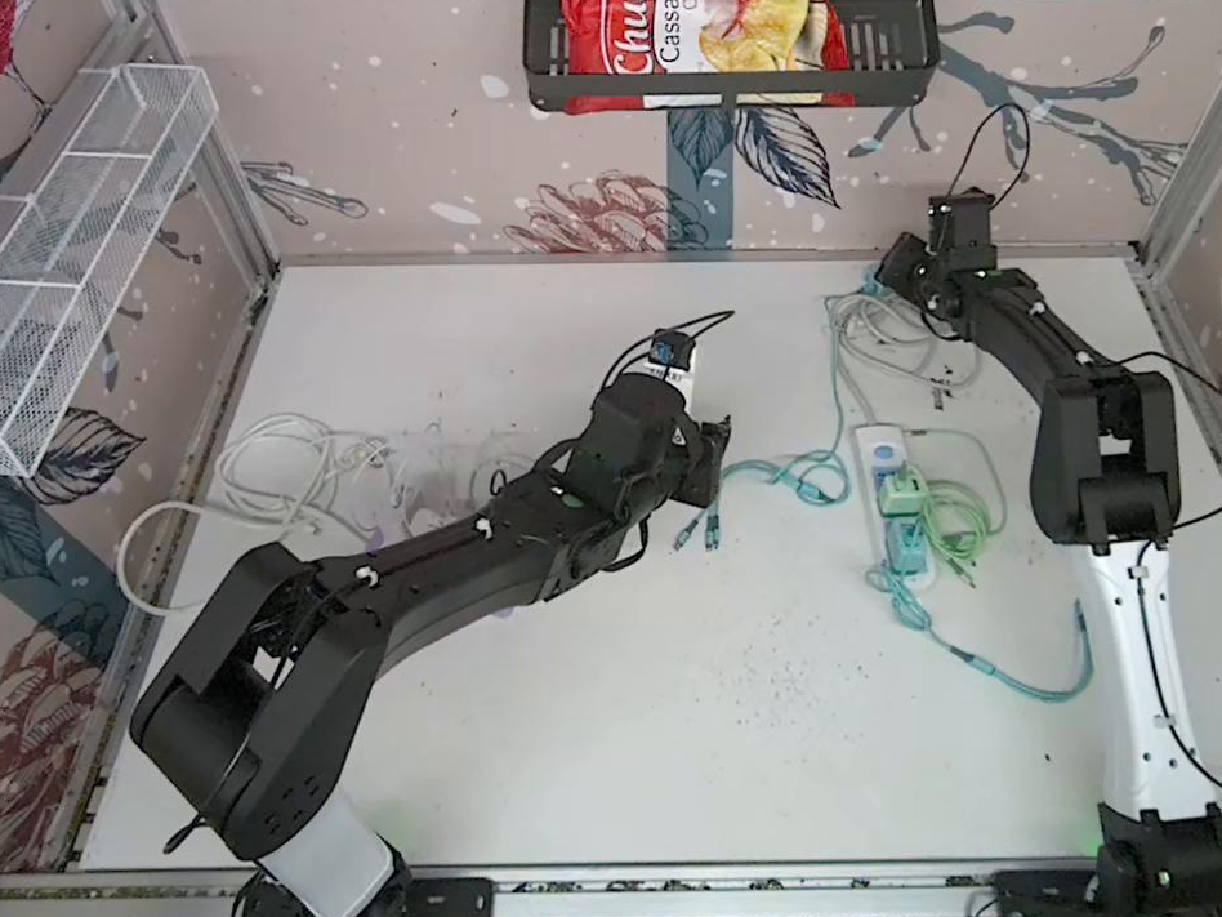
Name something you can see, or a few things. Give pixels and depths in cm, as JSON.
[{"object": "green teal cable tangle", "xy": [824, 464], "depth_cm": 103.6}, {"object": "white wire mesh shelf", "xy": [56, 259], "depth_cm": 81.4}, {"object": "purple strip white cable", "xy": [324, 481], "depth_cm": 101.8}]
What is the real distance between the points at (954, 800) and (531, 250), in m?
0.829
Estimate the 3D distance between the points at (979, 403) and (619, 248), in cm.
51.0
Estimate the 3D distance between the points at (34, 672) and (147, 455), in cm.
24.9
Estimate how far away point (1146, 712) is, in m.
0.678
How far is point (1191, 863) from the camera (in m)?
0.653
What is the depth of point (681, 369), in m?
0.789
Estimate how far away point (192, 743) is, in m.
0.455
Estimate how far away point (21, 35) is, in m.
0.850
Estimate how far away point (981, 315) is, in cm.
87.7
